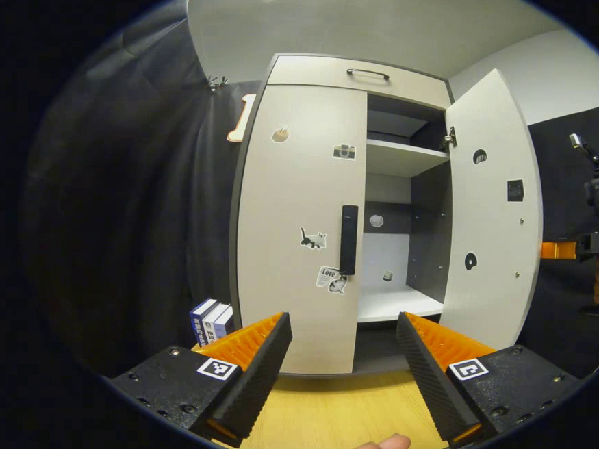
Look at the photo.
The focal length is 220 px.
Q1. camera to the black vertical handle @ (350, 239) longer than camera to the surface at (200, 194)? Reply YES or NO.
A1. NO.

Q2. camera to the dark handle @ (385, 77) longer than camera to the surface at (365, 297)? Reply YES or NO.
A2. NO.

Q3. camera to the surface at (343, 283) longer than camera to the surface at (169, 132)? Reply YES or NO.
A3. NO.

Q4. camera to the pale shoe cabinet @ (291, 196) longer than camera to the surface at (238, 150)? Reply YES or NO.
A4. NO.

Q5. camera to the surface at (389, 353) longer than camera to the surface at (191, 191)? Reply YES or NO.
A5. NO.

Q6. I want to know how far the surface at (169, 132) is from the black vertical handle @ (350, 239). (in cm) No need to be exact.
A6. 76 cm.

